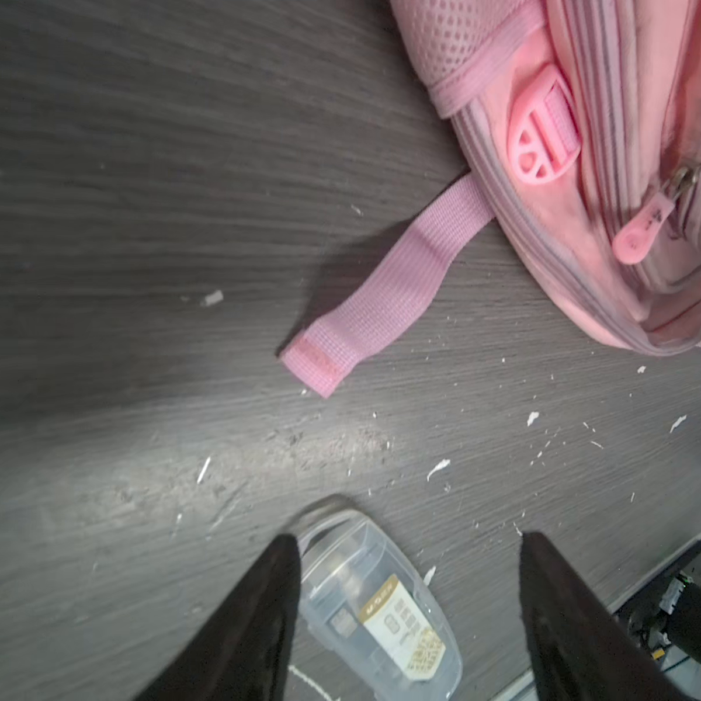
1. If I draw an arrow from the gripper to the plastic buckle, does it point left or right?
A. left B. right
B.
2. To approach the plastic buckle from its side facing toward the gripper, should you come in from the right or left, in the camera's view?
A. right B. left
B.
3. Hit the bag near 635,115 sideways toward the nearest side edge of the frame. Which way is that, left or right?
A. left B. right
B.
4. Does dragging the bag near 635,115 leftward take it away from the middle of the image?
A. no B. yes
A.
